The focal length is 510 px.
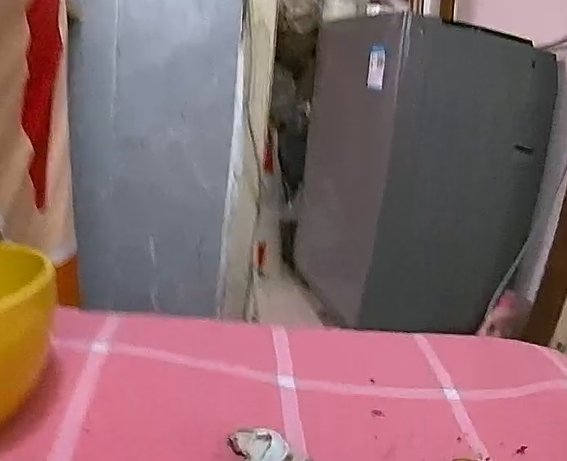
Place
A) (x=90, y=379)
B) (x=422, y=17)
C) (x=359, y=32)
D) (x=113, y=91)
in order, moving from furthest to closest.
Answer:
(x=359, y=32) → (x=422, y=17) → (x=113, y=91) → (x=90, y=379)

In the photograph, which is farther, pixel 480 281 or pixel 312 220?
pixel 312 220

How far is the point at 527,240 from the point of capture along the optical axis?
1241mm

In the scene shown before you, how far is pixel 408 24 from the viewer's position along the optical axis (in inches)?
39.35

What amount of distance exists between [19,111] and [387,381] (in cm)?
34.2

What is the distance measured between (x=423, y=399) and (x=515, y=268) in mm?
1064

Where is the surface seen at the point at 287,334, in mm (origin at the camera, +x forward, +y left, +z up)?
(321, -3, -66)

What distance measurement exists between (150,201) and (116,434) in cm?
48.0

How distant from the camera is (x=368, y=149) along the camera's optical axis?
116.8cm

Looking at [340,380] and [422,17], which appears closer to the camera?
[340,380]

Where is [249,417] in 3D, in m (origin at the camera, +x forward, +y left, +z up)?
(0.233, 0.016, -0.090)

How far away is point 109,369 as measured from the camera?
238mm

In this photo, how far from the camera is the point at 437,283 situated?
4.003 feet

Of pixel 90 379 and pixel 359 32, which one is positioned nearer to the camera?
pixel 90 379

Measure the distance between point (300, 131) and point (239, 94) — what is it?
0.979 metres

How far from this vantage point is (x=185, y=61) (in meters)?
0.604

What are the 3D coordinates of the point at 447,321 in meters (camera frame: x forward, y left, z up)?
(1.271, -0.438, -0.220)

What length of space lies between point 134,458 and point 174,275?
51.2 centimetres

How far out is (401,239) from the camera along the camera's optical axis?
45.38 inches

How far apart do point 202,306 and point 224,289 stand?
0.131 feet

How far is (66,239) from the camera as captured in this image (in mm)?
466

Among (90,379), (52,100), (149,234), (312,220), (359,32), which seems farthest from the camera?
(312,220)

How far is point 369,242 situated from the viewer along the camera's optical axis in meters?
1.155
